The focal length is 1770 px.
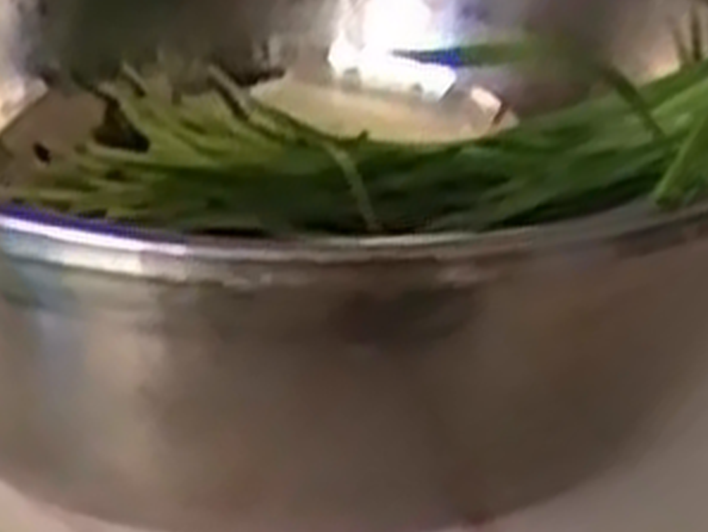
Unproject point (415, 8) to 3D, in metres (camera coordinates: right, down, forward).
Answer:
(0.023, -0.097, 0.681)

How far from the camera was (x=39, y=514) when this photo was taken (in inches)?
20.94

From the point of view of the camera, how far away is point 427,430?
51.9 centimetres

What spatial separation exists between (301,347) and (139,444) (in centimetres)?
5.5

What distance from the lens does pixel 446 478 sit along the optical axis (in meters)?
0.538

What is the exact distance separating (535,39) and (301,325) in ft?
0.797

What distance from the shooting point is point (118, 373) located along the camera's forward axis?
0.488 metres

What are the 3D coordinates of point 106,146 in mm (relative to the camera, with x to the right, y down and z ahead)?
(-103, -50, 738)

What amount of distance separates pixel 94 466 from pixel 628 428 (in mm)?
179

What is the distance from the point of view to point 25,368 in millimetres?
503

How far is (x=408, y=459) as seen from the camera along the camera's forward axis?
1.754 feet

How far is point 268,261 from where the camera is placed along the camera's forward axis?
42.0 centimetres

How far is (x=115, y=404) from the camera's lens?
498mm

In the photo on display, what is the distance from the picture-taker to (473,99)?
2.161 feet

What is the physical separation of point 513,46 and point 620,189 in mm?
197

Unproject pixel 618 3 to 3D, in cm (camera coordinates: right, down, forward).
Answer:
(9.5, -9.4, 65.5)
